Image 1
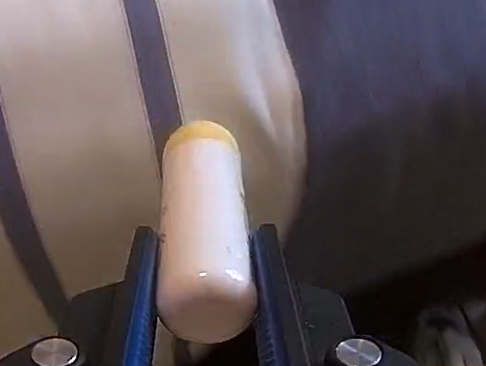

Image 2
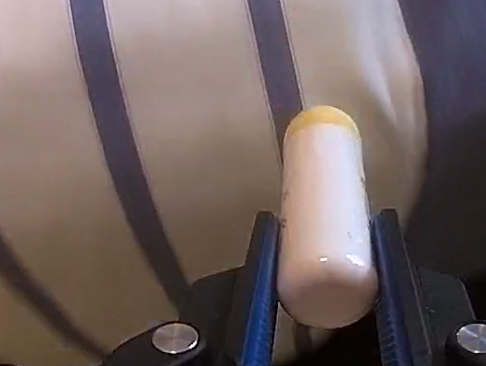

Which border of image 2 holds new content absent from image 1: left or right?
Left.
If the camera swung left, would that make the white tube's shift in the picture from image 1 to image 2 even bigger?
Yes.
